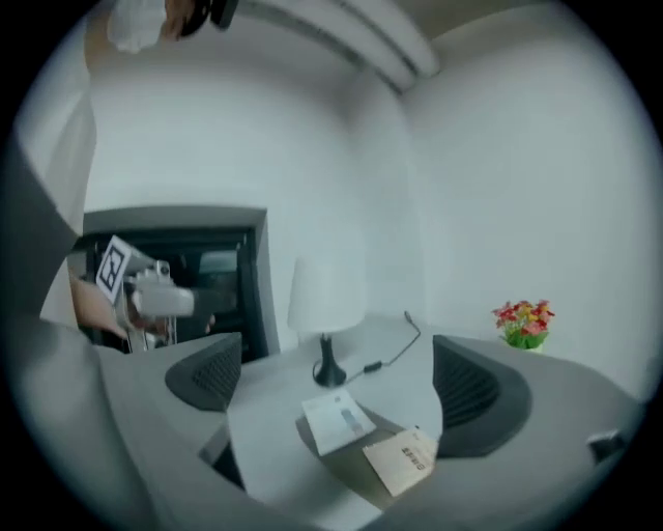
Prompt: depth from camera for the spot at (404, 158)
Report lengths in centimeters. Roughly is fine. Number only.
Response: 71

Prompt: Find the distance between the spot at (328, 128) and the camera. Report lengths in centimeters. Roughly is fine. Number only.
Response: 88

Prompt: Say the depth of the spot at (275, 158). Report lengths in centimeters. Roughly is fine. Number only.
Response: 66

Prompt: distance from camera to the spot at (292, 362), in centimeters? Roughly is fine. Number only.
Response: 52

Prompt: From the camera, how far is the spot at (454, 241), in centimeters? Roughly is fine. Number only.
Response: 70

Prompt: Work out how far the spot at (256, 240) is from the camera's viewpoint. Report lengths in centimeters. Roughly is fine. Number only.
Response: 80

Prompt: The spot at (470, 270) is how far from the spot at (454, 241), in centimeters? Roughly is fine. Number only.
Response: 17

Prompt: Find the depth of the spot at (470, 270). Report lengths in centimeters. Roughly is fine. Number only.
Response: 64

